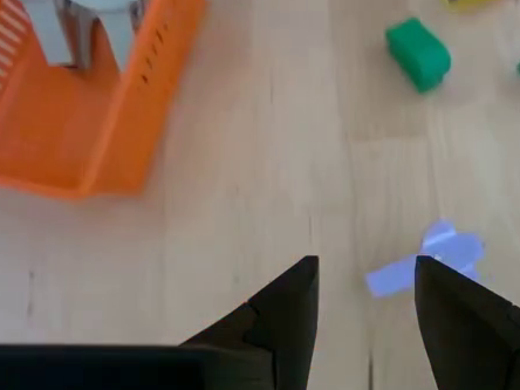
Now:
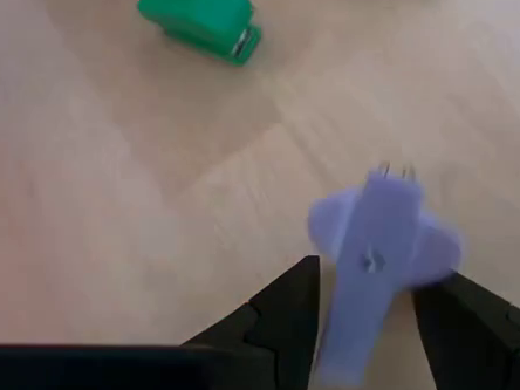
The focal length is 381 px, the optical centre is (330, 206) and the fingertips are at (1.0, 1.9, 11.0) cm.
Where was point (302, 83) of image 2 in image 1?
[449, 123]
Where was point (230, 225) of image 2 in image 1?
[367, 179]
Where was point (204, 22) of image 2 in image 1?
[420, 63]
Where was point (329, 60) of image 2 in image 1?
[471, 119]
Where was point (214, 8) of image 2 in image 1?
[430, 59]
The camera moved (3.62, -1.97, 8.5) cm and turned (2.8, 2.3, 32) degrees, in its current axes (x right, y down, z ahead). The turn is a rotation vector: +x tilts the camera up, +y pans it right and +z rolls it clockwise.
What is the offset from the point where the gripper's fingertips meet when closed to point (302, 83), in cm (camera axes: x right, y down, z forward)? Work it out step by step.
Same point in image 1: (449, 123)
Lens distortion: small
With the camera's turn undone = (449, 123) rotated by (-2.8, -2.3, -32) degrees = (376, 97)
Disparity in x = 376 - 302 = 74 px
Pixels from centre = 376 - 330 = 46 px
Depth = (focal length × move right - pixels from centre × move ahead) / disparity = (381 × 3.62 - 46 × 8.5) / 74 = (1379.22 - 391) / 74 = 988.22 / 74 = 13.4 cm
Right of the camera = (x - centre x) × depth / focal length = (302 - 330) × 13.4 / 381 = -1.0 cm
Down from the camera = (y - centre y) × depth / focal length = (83 - 206) × 13.4 / 381 = -4.3 cm
Offset = (right, down, depth) - fingertips = (-1.0, -4.3, 13.4) - (1.0, 1.9, 11.0) = (-2.0, -6.2, 2.4) cm
Is that point where the fingertips would close? no
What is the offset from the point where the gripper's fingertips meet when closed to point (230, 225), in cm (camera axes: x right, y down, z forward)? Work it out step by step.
Same point in image 1: (367, 179)
Lens distortion: small
With the camera's turn undone = (367, 179) rotated by (-2.8, -2.3, -32) degrees = (338, 186)
Disparity in x = 338 - 230 = 108 px
Pixels from centre = 338 - 330 = 8 px
Depth = (focal length × move right - pixels from centre × move ahead) / disparity = (381 × 3.62 - 8 × 8.5) / 108 = (1379.22 - 68) / 108 = 1311.22 / 108 = 12.1 cm
Right of the camera = (x - centre x) × depth / focal length = (230 - 330) × 12.1 / 381 = -3.2 cm
Down from the camera = (y - centre y) × depth / focal length = (225 - 206) × 12.1 / 381 = 0.6 cm
Offset = (right, down, depth) - fingertips = (-3.2, 0.6, 12.1) - (1.0, 1.9, 11.0) = (-4.2, -1.3, 1.1) cm
Is that point where the fingertips would close? no
